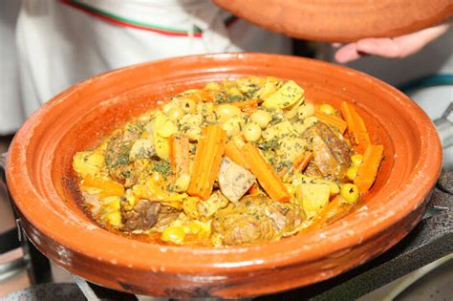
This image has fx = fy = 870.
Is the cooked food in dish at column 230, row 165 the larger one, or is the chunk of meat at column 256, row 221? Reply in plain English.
the cooked food in dish
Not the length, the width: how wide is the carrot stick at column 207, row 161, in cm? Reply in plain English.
roughly 1.8 centimetres
